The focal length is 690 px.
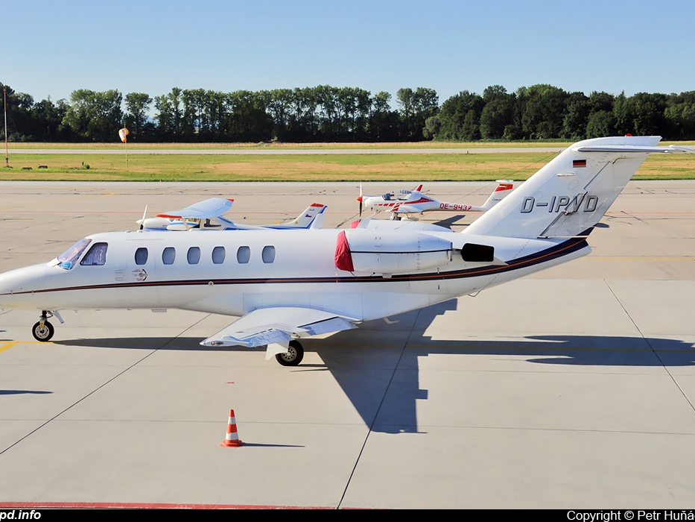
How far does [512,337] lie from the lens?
52.1 ft

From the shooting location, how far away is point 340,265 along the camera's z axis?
14508mm

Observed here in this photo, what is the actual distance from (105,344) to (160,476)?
7220mm

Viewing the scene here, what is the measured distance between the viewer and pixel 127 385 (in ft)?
42.1

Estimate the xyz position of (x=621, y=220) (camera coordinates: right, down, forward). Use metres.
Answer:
(13.81, -2.05, 35.08)

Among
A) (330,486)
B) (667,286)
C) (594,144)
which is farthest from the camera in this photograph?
(667,286)

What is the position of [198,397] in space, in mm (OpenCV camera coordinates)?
(-2641, 2409, 12194)

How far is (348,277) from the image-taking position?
14675 mm

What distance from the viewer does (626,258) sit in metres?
25.3

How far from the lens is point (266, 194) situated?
51.2m

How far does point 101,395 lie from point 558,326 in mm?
10504

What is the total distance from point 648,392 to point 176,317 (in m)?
11.4

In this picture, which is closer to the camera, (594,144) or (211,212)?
(594,144)

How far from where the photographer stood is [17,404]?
38.9ft

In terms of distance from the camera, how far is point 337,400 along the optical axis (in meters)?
12.0

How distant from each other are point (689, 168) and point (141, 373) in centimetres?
7067

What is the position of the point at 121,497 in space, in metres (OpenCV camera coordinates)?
(-2.83, 2.97, 8.61)

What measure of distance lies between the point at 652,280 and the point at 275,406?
570 inches

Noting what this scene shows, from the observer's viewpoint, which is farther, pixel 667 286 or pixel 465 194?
pixel 465 194

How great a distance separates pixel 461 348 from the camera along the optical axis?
15065 mm

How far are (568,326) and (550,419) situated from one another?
623 cm

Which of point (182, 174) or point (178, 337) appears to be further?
point (182, 174)

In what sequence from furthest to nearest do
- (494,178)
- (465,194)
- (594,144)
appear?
(494,178) > (465,194) > (594,144)
